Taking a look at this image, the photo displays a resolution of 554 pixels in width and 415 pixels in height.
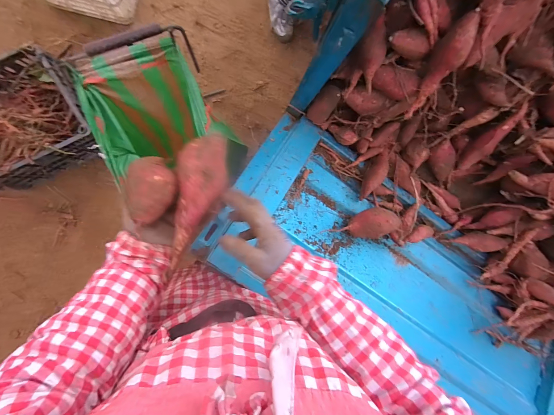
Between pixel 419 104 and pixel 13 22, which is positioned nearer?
pixel 419 104

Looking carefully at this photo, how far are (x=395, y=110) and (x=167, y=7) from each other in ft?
3.793

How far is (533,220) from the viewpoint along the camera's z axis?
0.645 metres

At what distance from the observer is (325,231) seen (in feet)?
2.017

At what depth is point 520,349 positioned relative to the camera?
71.1 centimetres

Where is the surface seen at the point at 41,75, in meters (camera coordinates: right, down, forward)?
(-0.828, -0.464, 0.892)

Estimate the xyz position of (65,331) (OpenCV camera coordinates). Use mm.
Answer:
(-240, 141, 294)

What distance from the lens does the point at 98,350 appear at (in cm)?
29.5

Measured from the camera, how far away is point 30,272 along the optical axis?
46.07 inches

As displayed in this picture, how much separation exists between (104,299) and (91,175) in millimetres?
1088

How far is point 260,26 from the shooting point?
1208 millimetres

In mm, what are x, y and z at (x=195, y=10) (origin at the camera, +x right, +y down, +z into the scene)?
(-375, -903, 1170)

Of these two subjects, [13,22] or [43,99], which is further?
[13,22]

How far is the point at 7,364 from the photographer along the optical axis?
0.878 ft

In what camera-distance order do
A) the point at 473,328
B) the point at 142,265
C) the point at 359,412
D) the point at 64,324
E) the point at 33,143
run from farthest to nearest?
the point at 33,143, the point at 473,328, the point at 142,265, the point at 64,324, the point at 359,412

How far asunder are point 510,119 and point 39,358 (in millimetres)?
898

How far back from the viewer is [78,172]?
1.144 metres

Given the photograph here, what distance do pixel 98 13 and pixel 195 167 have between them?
1.197 metres

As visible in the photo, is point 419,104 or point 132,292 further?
point 419,104

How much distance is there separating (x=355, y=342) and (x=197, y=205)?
0.906 feet

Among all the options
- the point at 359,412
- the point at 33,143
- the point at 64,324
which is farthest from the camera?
the point at 33,143

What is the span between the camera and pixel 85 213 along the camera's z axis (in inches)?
46.58

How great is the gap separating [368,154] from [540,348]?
2.328ft
